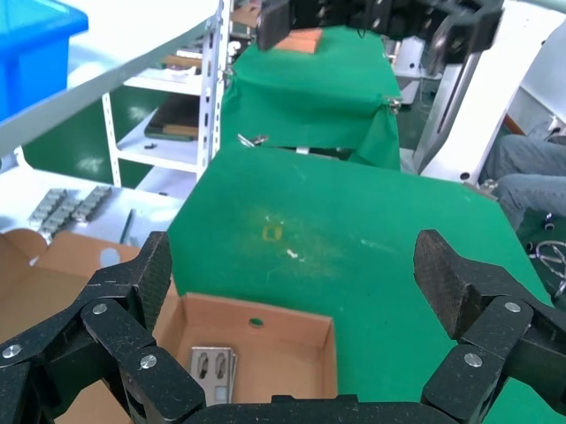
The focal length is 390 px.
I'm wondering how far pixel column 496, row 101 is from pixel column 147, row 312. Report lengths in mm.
1870

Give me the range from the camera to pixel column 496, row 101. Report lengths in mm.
1659

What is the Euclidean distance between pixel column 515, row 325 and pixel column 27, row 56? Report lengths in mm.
302

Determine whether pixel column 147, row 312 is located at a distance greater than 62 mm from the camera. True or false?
true

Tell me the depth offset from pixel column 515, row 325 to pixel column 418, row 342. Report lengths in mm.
397

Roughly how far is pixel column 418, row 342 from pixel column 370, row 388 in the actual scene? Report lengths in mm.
101

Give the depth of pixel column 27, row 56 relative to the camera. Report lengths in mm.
247

